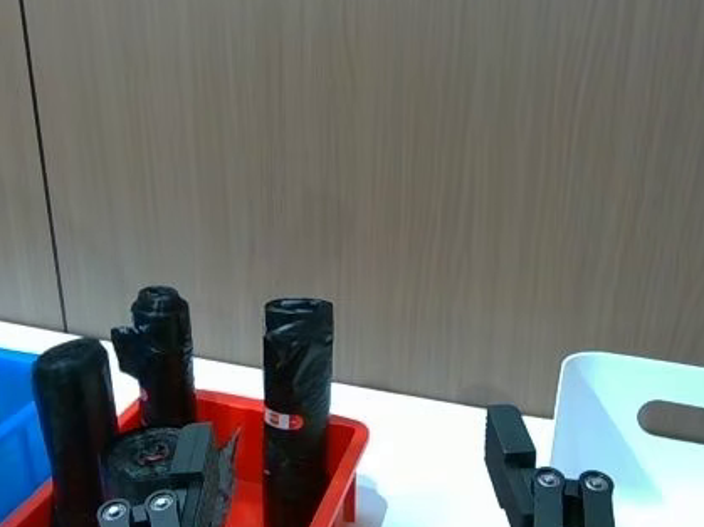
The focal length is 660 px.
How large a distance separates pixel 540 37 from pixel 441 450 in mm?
343

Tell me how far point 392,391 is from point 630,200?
0.920 ft

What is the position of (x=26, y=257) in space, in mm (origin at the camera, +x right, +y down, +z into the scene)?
(-360, -6, 719)

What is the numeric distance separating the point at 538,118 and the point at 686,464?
0.28m

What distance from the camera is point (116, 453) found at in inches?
11.50

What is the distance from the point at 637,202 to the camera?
1.705 feet

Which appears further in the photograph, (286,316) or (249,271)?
(249,271)

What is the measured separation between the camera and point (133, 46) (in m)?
0.60

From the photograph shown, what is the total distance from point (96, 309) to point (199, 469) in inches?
24.46

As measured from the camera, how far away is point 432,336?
2.017 ft

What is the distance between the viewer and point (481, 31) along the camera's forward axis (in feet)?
1.67

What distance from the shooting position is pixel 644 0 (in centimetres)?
46.8

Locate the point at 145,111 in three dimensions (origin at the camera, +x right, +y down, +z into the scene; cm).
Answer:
(-19.7, -14.5, 61.8)

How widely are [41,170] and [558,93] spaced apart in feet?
1.68

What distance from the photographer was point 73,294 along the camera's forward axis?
0.72m

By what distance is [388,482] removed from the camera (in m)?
0.53

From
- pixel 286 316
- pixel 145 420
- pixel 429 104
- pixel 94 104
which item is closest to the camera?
pixel 286 316

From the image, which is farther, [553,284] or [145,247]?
[145,247]

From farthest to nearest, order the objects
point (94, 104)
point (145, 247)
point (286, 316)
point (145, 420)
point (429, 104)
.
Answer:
point (145, 247) > point (94, 104) > point (429, 104) > point (145, 420) > point (286, 316)

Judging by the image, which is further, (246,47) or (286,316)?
(246,47)

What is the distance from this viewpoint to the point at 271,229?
0.62m

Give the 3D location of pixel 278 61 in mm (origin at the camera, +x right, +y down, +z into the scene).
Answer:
(-64, -176, 564)
